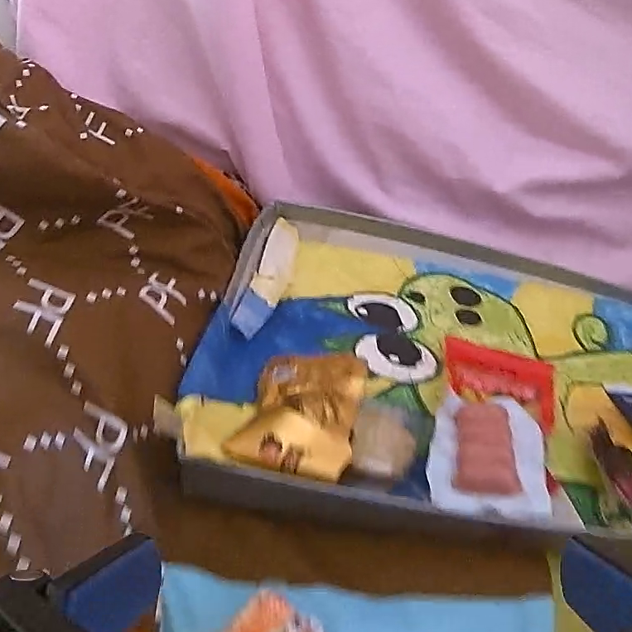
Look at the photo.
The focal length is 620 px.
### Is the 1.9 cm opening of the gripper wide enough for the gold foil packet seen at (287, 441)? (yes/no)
No.

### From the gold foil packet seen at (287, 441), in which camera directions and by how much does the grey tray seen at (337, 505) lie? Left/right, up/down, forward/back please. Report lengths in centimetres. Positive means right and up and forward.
(2.4, -3.0, -0.5)

